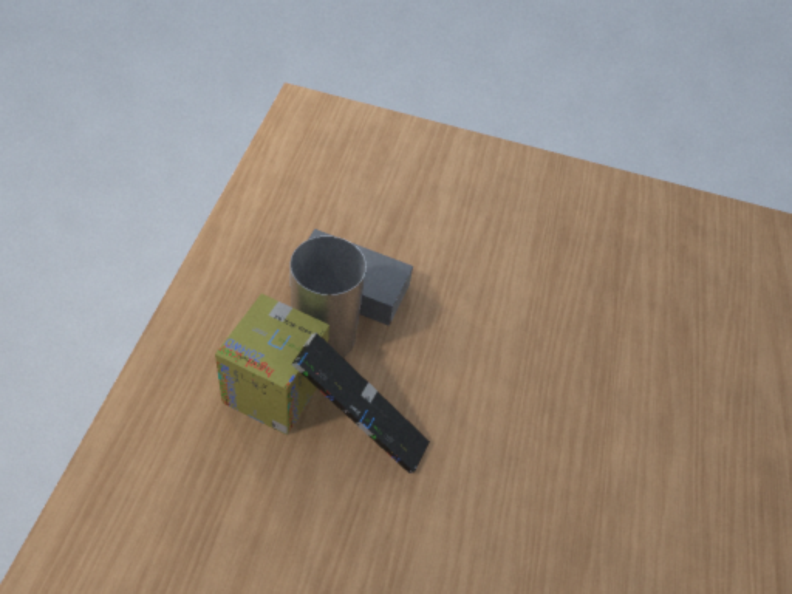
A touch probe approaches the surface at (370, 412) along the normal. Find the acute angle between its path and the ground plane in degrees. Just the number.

53

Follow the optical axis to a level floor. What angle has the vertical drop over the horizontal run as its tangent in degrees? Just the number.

53

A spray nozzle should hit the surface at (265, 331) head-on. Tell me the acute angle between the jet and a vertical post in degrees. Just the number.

0

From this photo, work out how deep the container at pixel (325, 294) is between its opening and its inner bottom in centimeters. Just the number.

17

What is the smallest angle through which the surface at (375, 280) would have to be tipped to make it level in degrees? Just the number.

0

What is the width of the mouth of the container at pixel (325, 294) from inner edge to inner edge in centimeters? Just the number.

10

